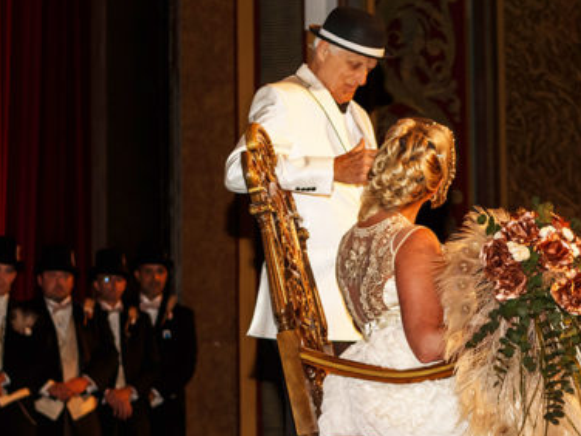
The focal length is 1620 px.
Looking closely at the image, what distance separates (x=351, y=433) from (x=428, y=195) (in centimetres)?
62

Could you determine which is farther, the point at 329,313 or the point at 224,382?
the point at 224,382

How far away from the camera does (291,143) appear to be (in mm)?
4401

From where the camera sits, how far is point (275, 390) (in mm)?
8142

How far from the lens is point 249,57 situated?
8.20 metres

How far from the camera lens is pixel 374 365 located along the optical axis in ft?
13.0

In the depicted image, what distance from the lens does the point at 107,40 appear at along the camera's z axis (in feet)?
27.1

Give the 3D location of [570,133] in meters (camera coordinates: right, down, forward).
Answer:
(1.56, -0.47, 9.01)

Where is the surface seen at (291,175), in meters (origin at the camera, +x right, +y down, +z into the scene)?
(0.00, -0.11, 4.29)

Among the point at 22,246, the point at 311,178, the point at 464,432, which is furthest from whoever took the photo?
the point at 22,246

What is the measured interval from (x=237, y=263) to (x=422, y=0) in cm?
170

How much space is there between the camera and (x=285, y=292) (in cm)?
418

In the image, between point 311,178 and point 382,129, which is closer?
point 311,178

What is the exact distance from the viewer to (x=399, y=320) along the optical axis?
3.96 metres

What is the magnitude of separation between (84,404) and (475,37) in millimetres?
2953

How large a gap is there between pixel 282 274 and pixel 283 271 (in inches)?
0.5

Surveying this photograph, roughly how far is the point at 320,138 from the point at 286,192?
267 mm

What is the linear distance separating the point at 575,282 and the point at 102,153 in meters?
4.88

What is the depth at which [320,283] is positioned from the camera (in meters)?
4.48

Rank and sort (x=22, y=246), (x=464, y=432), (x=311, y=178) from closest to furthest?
(x=464, y=432), (x=311, y=178), (x=22, y=246)

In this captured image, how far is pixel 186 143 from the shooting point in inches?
327

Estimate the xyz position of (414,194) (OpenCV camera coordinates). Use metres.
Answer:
(0.30, -0.06, 3.98)

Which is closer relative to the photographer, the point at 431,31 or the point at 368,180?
the point at 368,180
